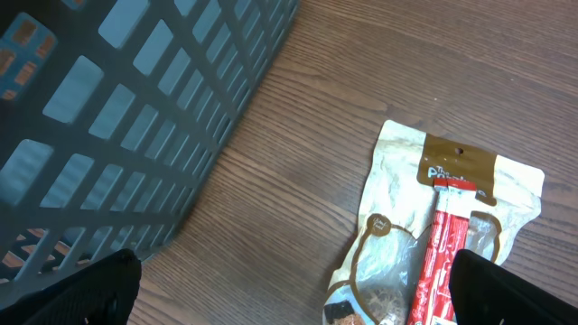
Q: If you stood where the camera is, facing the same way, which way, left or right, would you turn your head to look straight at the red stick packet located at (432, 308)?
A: Right.
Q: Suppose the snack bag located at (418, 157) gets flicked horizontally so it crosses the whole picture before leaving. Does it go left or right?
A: Left.
